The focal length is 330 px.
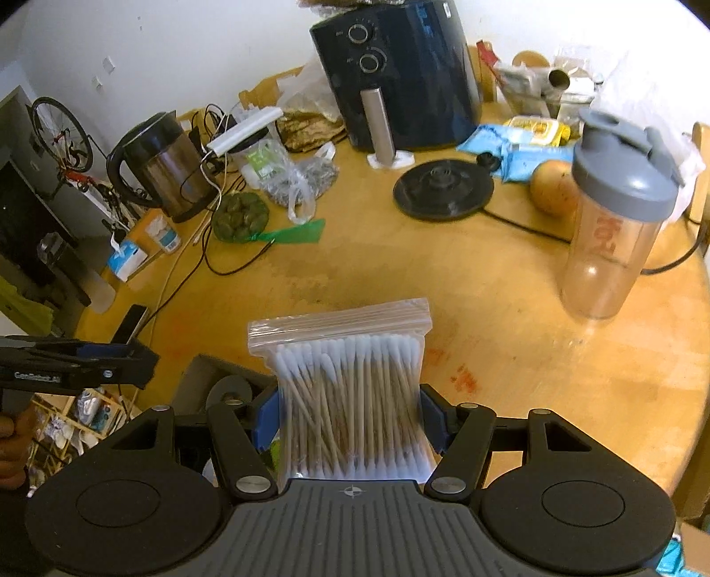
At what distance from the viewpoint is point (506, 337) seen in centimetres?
29.2

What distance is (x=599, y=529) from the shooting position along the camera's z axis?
38 mm

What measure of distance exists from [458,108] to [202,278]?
1.574ft

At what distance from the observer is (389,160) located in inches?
19.54

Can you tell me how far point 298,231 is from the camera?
0.472 metres

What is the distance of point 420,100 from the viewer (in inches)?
16.76

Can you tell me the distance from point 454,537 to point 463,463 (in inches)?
0.95

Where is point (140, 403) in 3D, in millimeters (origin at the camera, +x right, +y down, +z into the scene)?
(-296, 121, 361)

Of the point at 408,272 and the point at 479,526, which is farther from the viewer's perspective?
the point at 408,272

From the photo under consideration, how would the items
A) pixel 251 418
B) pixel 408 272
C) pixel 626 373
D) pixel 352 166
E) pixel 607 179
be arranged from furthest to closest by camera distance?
pixel 352 166
pixel 408 272
pixel 626 373
pixel 607 179
pixel 251 418

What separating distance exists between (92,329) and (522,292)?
737 mm

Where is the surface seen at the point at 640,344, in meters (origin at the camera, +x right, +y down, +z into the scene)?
(0.275, 0.031, 0.239)

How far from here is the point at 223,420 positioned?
3.19 inches

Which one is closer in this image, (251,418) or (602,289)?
(251,418)

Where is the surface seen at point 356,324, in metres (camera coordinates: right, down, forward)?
(-0.002, 0.005, 0.131)

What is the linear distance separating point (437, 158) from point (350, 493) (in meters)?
0.518

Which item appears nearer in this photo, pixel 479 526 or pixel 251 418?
pixel 479 526

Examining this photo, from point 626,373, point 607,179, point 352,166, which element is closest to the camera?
point 607,179

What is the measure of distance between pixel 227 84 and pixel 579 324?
3.154 feet

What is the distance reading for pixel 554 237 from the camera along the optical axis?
33.7 cm

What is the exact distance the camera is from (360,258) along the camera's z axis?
40.7 centimetres

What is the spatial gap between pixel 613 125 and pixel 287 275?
15.42 inches

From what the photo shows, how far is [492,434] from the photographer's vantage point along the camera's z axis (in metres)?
0.079
